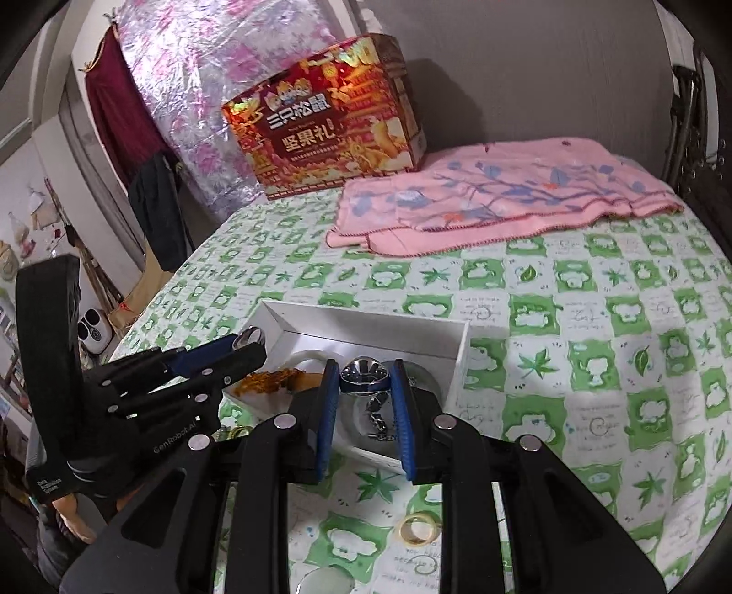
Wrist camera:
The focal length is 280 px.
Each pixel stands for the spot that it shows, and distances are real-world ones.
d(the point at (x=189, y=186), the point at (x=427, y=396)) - 115 cm
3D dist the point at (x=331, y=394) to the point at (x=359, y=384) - 3 cm
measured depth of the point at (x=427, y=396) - 9 cm
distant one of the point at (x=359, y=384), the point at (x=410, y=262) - the point at (x=410, y=262)
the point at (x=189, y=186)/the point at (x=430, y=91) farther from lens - the point at (x=189, y=186)
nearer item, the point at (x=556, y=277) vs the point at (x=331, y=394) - the point at (x=331, y=394)
